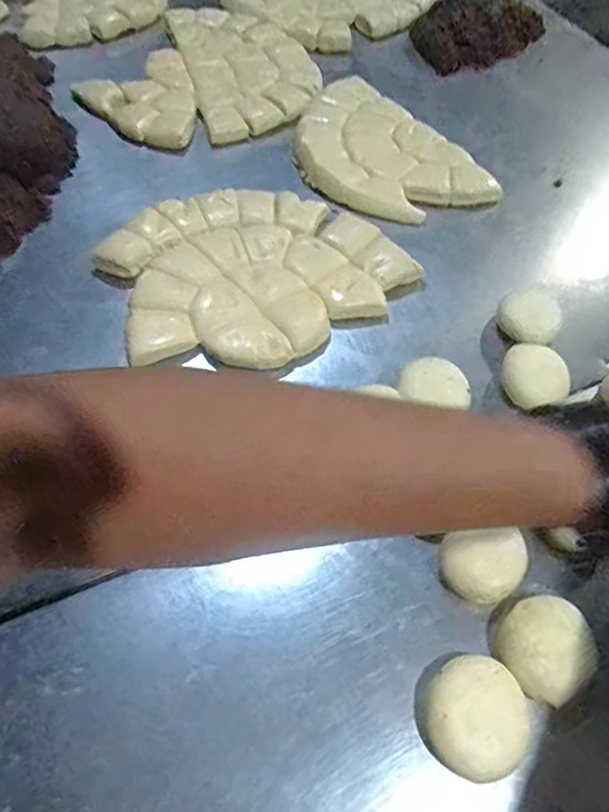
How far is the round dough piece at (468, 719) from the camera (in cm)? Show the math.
Edges: (475, 654), (475, 783)
Actual span ≈ 7.7 cm
Apparent span = 783 − 654 = 129 px
Focal length ≈ 580 px
Depth = focal length × actual span / apparent span = 580 × 7.7 / 129 = 34.6 cm
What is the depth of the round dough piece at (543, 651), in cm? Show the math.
Edges: (512, 604), (582, 689)
Actual span ≈ 6.9 cm
Apparent span = √((582 − 512)² + (689 − 604)²) = 110 px
Depth = focal length × actual span / apparent span = 580 × 6.9 / 110 = 36.4 cm
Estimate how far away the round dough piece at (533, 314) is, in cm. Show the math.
Edges: (494, 317), (563, 317)
Actual span ≈ 6.1 cm
Apparent span = 563 − 494 = 69 px
Depth = focal length × actual span / apparent span = 580 × 6.1 / 69 = 51.3 cm
